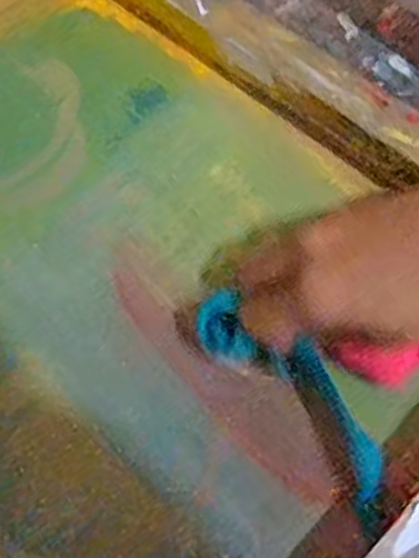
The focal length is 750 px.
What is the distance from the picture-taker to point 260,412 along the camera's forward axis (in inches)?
15.56

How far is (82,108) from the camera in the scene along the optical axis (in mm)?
470

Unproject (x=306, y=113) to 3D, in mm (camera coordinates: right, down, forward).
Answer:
(57, -98, 434)

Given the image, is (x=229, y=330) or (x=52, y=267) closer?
(x=229, y=330)

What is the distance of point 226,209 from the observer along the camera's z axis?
43.6 cm

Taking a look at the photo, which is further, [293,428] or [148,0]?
[148,0]

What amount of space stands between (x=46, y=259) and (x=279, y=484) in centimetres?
18.1

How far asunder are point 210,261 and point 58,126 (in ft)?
0.448

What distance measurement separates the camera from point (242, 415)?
397 mm

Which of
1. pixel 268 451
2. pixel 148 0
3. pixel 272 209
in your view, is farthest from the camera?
pixel 148 0

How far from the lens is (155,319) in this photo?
1.383 ft

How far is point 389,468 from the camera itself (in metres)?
0.373

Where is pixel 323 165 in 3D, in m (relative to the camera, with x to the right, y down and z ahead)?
(0.068, -0.068, 0.436)

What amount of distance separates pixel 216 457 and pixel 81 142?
0.207m

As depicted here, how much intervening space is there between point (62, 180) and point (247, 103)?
0.123m

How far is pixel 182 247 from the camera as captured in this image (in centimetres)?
43.1

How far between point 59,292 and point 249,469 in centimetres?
14.5

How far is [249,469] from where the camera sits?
387 mm

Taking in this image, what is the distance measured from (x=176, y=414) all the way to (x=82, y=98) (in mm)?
209

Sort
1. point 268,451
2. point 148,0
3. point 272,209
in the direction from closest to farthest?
point 268,451 < point 272,209 < point 148,0

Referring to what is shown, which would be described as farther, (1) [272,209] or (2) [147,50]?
(2) [147,50]

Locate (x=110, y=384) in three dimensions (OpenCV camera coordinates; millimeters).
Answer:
(-53, 56, 412)

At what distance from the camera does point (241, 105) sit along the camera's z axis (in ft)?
1.498
